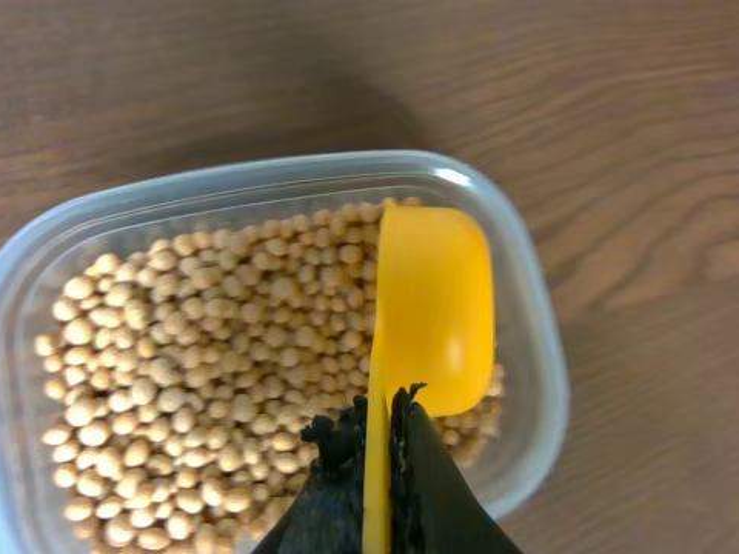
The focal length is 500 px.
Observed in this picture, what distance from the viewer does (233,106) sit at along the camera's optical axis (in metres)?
0.223

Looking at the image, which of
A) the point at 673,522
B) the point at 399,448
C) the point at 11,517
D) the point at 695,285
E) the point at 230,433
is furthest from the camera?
the point at 695,285

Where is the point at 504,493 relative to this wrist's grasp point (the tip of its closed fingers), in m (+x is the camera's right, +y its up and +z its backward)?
(0.040, -0.030, -0.054)

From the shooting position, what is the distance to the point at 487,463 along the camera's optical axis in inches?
6.23

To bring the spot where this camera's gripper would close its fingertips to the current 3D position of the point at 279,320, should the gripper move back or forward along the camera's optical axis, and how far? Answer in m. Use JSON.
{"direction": "forward", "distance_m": 0.065}

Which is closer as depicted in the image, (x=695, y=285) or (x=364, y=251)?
(x=364, y=251)

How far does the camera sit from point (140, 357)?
0.144 m

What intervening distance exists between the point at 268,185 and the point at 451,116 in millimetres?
134

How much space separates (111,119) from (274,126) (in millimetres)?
68

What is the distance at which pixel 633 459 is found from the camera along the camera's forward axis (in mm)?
242

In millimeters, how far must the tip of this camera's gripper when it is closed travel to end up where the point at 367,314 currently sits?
75

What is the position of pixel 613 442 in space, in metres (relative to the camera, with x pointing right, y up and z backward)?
(0.119, -0.080, -0.241)

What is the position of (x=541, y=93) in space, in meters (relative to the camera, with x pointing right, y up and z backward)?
(0.094, 0.101, -0.271)

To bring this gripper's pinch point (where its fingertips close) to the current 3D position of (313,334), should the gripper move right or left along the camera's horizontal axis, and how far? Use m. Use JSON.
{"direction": "left", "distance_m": 0.019}

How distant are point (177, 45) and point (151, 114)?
36 mm

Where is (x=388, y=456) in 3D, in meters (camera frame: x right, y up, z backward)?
(0.003, -0.029, -0.080)

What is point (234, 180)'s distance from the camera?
14.6 cm

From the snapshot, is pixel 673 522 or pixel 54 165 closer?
pixel 54 165

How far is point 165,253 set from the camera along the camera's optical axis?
0.153m

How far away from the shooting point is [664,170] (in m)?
0.282

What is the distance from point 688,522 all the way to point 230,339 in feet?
0.792

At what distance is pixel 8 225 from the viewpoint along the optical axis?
7.58 inches

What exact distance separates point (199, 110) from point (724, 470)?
1.024 ft

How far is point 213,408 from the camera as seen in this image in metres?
0.148

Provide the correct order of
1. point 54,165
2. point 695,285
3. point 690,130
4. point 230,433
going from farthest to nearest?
point 690,130, point 695,285, point 54,165, point 230,433

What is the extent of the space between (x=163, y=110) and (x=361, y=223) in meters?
0.112

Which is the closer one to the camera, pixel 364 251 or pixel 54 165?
pixel 364 251
